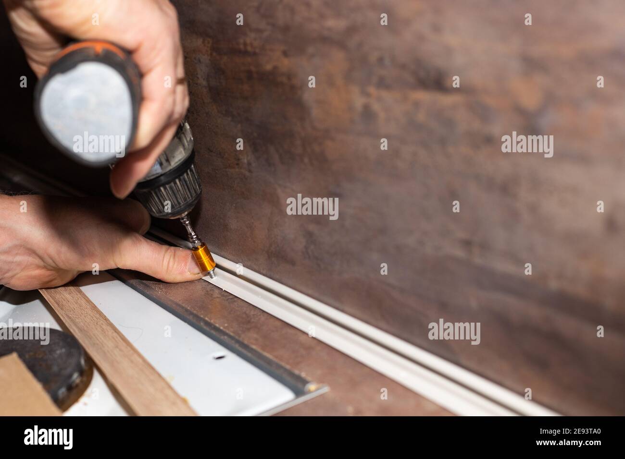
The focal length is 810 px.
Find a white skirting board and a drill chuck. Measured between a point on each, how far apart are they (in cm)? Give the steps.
White skirting board: pixel (372, 344), depth ≈ 56.0 cm
Drill chuck: pixel (172, 179), depth ≈ 59.4 cm
Offset across the image ≈ 18.4 cm
Depth offset = 59.4 − 56.0 = 3.4 cm
Total distance = √(offset across the image² + depth offset²) = √(18.4² + 3.4²) = 18.7 cm
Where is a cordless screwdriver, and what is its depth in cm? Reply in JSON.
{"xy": [109, 128], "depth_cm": 44.9}
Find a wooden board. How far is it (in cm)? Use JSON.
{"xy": [116, 355], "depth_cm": 56.8}
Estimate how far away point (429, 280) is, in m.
0.519
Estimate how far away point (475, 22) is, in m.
0.452
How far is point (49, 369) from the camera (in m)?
0.551
